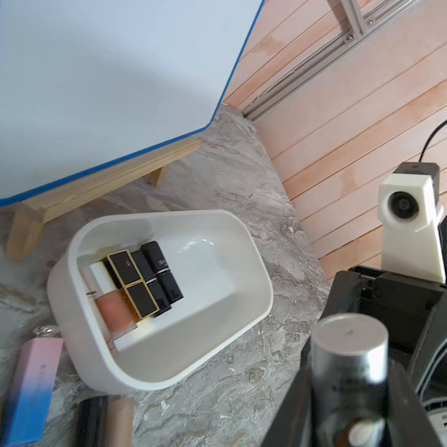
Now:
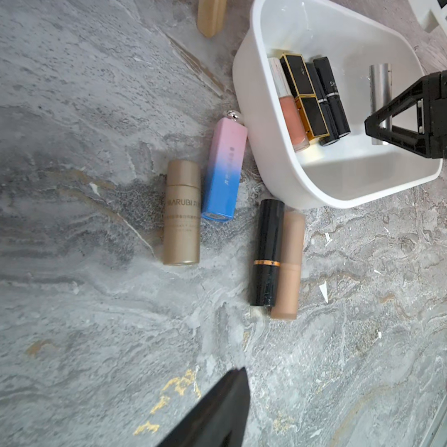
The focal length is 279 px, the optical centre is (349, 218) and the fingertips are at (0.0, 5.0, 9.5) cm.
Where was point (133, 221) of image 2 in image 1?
out of view
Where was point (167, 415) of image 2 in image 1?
out of view
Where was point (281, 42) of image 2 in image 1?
[104, 244]
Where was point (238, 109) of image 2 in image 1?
[53, 319]
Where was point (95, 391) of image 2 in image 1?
out of view
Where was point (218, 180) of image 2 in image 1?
[24, 405]
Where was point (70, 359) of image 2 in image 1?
out of view
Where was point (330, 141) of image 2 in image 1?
[162, 312]
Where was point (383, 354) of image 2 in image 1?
out of view
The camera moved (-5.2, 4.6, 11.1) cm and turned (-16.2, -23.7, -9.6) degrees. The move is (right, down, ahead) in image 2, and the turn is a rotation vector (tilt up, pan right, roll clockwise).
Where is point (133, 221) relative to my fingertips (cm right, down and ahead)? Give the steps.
In image 1: out of view, so can't triangulate
Depth by eye ≈ 17.1 cm
Right of the camera = (x - centre x) * depth / focal length = (133 - 349) * 17.1 / 279 = -13.2 cm
Down from the camera = (y - centre y) * depth / focal length = (221 - 218) * 17.1 / 279 = 0.2 cm
From the fingertips = (right, down, depth) - fingertips = (-13.2, 0.2, 17.1) - (0.0, 5.0, 9.5) = (-13.2, -4.8, 7.6) cm
Would the fingertips close on that exact spot? no
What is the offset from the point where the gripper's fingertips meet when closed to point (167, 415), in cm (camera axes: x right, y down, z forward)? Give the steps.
In image 1: out of view, so can't triangulate
Depth by eye ≈ 16.7 cm
Right of the camera ≈ -10.9 cm
Down from the camera ≈ 11.0 cm
From the fingertips = (right, down, depth) - fingertips = (-10.9, 11.0, 16.7) - (0.0, 5.0, 9.5) = (-10.9, 6.0, 7.2) cm
Would the fingertips close on that exact spot? no
